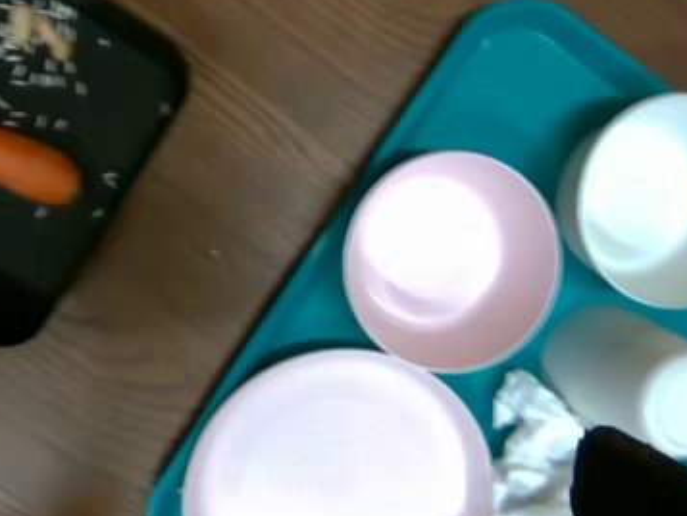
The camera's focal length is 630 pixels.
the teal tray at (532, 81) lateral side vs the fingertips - Right
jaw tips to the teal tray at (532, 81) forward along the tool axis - 31.1 centimeters
